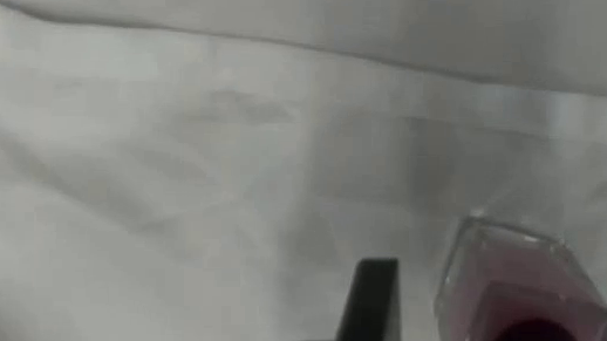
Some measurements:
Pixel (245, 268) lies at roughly 8.2 in from the camera.
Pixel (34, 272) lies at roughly 8.3 in from the camera.
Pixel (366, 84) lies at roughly 7.7 in from the camera.
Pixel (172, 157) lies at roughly 8.0 in from the camera.
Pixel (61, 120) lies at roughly 8.0 in from the camera.
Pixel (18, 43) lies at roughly 7.9 in from the camera.
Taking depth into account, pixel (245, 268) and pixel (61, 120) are 2.0 in apart.
